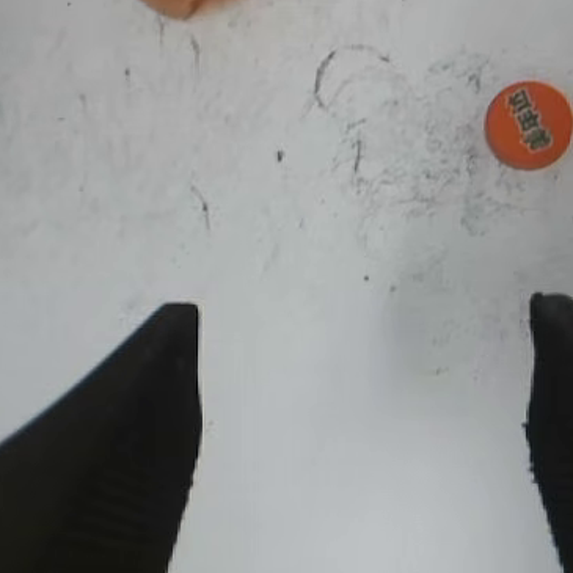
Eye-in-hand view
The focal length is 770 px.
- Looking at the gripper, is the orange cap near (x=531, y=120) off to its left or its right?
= right
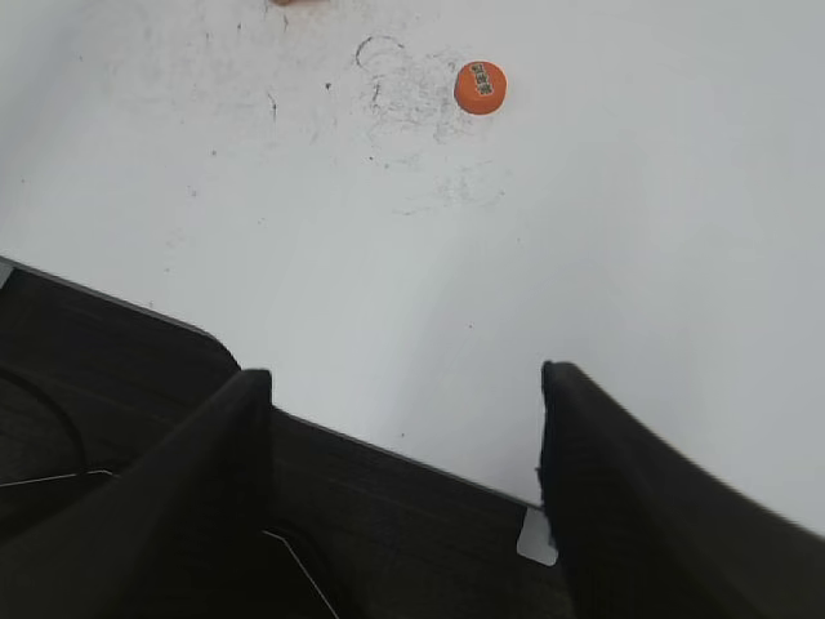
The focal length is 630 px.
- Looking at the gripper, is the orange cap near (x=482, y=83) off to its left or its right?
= right
